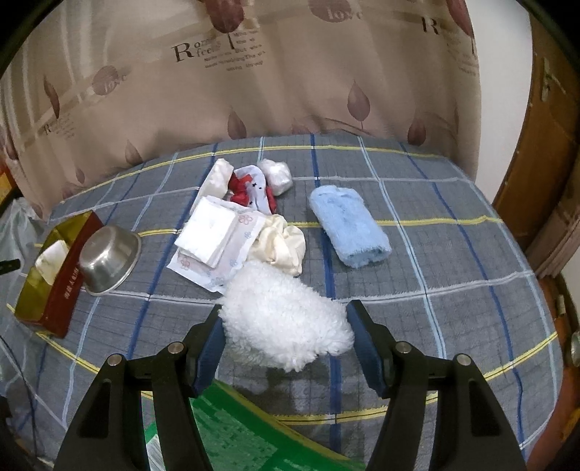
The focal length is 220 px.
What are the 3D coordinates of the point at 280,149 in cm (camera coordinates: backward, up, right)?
(-42.5, 19.7, -1.8)

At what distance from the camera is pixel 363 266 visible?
0.239 metres

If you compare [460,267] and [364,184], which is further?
[364,184]

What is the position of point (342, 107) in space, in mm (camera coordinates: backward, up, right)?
(-403, 298, 114)

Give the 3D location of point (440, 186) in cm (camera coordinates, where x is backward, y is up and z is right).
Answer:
(-32.7, 10.9, 27.5)

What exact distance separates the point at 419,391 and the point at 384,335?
0.104 ft

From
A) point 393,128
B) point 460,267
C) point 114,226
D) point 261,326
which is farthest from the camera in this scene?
point 393,128

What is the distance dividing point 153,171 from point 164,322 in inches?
15.46

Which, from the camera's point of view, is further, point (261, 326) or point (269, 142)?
point (269, 142)

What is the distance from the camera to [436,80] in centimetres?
30.7

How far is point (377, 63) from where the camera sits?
0.312 meters

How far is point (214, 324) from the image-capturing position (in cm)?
9.2

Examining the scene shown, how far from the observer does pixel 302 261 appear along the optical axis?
9.25 inches

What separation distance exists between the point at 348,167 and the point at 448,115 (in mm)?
321

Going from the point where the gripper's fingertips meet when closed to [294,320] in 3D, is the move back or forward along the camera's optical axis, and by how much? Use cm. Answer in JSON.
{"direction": "back", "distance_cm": 2.7}

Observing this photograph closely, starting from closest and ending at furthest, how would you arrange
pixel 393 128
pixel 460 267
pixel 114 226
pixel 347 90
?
pixel 460 267
pixel 114 226
pixel 347 90
pixel 393 128

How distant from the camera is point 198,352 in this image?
2.78 inches

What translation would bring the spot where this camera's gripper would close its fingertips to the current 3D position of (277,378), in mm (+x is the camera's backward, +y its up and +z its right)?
(-37, -76, -11)

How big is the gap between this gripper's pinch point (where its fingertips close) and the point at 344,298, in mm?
102

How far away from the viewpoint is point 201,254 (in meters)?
0.206

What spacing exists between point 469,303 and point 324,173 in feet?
0.975

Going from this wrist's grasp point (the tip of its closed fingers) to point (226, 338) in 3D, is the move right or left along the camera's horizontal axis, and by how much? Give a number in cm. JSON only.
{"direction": "left", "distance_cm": 3.2}

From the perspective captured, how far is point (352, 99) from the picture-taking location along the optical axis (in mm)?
388

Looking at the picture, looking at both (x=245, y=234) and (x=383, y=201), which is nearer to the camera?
(x=245, y=234)

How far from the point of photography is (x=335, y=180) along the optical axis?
35.1cm

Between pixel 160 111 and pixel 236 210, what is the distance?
376mm

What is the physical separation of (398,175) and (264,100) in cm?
30.1
